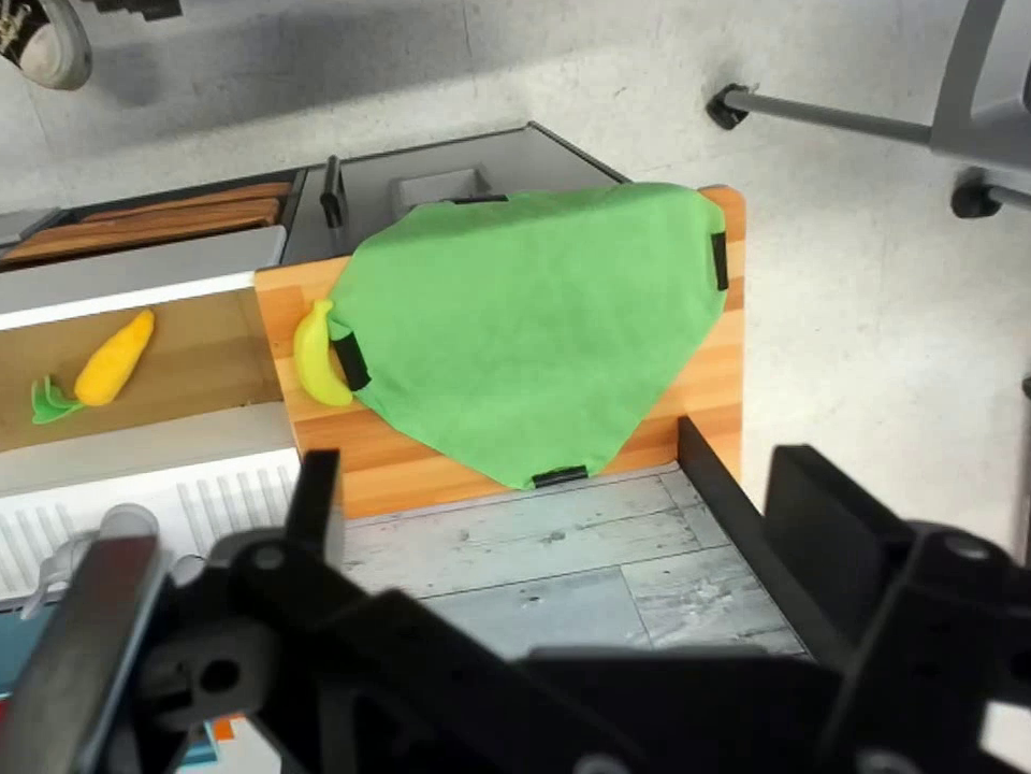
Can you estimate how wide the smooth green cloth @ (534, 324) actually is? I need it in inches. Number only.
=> 14.3
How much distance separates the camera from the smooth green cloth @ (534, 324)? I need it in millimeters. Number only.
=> 671
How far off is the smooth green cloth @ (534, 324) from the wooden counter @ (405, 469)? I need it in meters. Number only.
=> 0.176
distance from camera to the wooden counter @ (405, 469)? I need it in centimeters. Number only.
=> 71.7
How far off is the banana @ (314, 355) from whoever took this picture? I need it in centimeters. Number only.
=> 64.4
